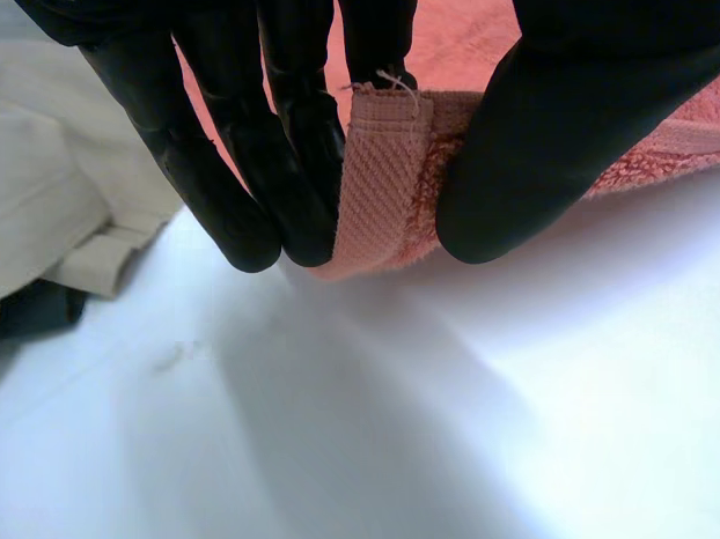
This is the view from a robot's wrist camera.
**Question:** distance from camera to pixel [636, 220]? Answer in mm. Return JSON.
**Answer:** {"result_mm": 204}

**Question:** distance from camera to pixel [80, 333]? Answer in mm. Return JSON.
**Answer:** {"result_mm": 234}

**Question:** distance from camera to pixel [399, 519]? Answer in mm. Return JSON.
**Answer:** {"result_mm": 155}

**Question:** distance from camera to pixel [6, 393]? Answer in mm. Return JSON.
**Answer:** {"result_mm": 222}

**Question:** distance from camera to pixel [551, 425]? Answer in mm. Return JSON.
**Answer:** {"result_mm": 164}

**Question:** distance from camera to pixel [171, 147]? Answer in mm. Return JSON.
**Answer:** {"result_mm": 113}

